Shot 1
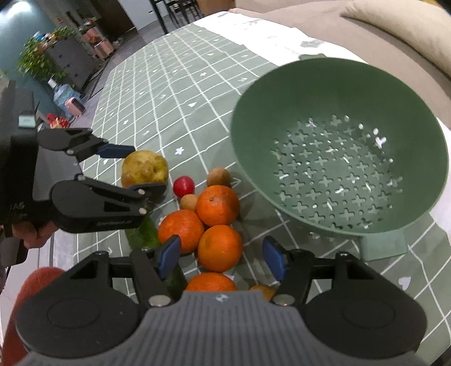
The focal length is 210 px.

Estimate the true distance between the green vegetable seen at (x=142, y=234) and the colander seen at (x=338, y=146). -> 23.7 centimeters
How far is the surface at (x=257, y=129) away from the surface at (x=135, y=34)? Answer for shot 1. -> 496.8 centimeters
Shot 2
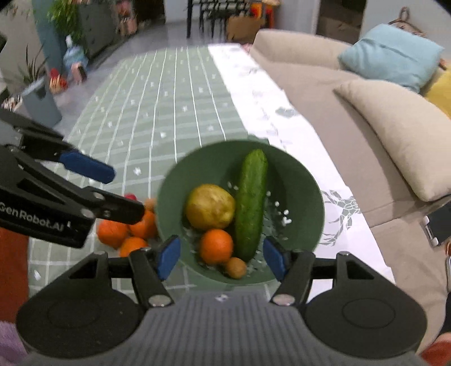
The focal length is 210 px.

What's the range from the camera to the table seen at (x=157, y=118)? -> 46.0 centimeters
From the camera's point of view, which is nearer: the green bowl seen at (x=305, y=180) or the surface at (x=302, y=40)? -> The green bowl seen at (x=305, y=180)
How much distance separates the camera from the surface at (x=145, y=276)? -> 7.1 centimeters
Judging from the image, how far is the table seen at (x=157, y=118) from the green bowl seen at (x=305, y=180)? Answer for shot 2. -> 35.9 centimeters
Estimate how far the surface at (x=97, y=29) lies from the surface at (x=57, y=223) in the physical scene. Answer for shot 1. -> 506.2 centimeters
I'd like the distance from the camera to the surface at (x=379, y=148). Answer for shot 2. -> 39.7 centimeters
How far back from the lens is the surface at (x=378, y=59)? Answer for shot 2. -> 58.8 centimeters
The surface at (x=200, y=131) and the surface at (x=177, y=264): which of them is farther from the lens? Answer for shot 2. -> The surface at (x=200, y=131)
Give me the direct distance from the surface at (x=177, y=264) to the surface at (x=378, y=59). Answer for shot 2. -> 103.4 centimeters
